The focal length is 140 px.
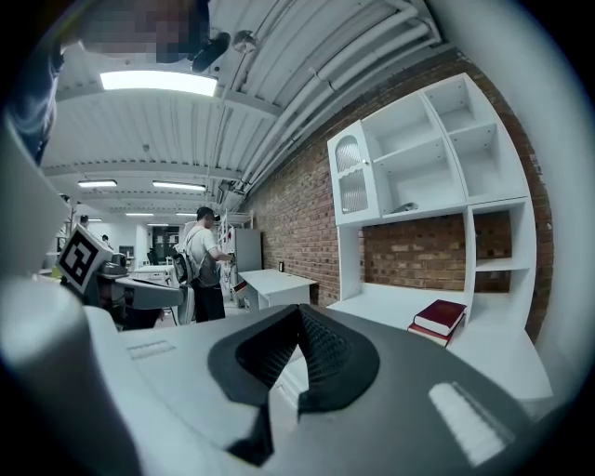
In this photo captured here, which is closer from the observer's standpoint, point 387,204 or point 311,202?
point 387,204

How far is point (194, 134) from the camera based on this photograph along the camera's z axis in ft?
5.190

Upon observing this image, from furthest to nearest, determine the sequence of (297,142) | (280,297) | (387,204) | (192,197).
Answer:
1. (192,197)
2. (297,142)
3. (280,297)
4. (387,204)

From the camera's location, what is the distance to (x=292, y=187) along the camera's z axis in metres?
1.860

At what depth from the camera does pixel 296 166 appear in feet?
5.884

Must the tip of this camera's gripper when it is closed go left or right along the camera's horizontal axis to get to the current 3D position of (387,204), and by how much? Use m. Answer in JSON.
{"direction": "right", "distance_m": 0.505}

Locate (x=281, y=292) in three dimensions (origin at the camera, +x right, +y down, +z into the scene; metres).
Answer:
(-0.166, 0.502, 1.207)

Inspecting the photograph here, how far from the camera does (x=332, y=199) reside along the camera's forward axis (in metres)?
1.295

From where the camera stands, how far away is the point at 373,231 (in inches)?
38.35

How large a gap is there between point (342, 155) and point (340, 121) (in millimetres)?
735

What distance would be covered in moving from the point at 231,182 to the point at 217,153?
1.164 m

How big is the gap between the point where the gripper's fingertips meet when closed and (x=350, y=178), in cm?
85.0

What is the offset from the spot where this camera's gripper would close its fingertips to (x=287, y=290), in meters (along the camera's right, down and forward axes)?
(-0.104, 0.446, 1.142)

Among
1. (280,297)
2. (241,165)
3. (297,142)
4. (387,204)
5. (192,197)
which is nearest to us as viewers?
(387,204)

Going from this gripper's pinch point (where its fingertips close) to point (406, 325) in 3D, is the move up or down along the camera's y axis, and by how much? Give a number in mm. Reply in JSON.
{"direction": "down", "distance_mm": 345}

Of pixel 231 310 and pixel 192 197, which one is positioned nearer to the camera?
pixel 231 310

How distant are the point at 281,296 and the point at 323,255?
56.8 centimetres

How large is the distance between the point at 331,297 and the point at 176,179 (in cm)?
411.8

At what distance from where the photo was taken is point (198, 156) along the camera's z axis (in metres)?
2.150

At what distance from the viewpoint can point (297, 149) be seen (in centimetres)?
178.7

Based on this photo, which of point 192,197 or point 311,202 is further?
point 192,197

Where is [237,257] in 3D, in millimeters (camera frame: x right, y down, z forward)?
(-1104, 366, 2365)

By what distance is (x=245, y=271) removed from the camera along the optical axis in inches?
95.37

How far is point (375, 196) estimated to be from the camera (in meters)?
0.658

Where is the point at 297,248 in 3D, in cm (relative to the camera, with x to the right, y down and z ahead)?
(-2.3, 15.4, 176.4)

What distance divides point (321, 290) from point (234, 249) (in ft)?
5.587

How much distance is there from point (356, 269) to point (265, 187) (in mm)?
2350
